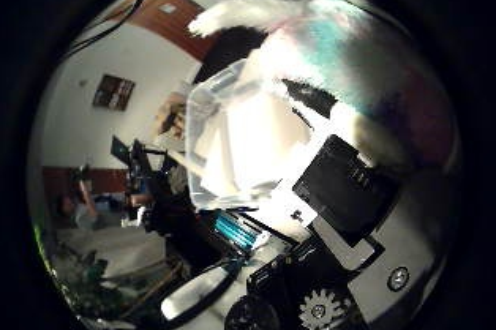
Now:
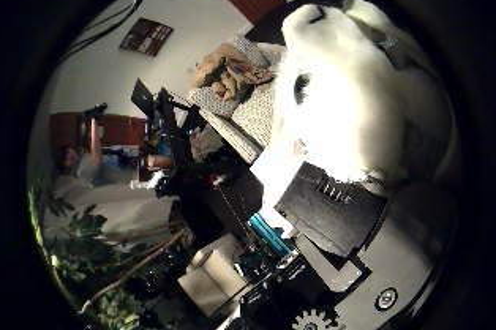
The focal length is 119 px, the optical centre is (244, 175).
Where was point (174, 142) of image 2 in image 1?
[150, 181]
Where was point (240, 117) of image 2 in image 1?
[200, 149]
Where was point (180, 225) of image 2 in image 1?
[177, 259]
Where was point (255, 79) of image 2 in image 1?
[202, 115]
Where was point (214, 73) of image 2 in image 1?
[167, 120]
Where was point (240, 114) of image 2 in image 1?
[200, 147]
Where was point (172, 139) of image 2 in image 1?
[149, 179]
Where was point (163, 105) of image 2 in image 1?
[138, 153]
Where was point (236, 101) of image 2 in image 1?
[193, 137]
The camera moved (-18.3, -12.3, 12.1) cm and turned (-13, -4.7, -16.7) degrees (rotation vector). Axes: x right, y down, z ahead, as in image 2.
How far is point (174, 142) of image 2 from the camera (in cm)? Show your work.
Match in image 1: (150, 181)
Lens distortion: too large to triangulate
Depth: about 72.0 cm
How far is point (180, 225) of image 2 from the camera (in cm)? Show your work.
Match in image 1: (177, 259)
Lens distortion: too large to triangulate
Depth: about 132.8 cm
